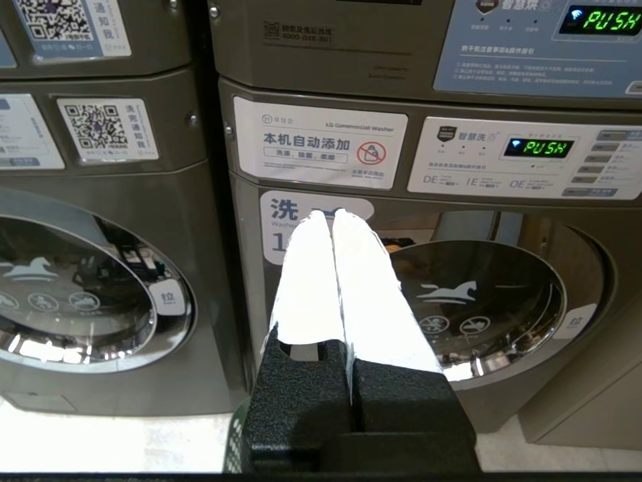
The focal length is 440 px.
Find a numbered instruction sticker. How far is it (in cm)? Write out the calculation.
Position in the image: (311, 144)
Opposite edges: (237, 136), (399, 153)
Size in the image = √((399 − 237)² + (153 − 136)²) = 163 px
Actual size ≈ 18.8 cm
Depth = focal length × actual size / size in the image = 440 × 18.8 / 163 = 50.7 cm
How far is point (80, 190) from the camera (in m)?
0.59
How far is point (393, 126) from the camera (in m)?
0.47
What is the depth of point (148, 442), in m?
1.18
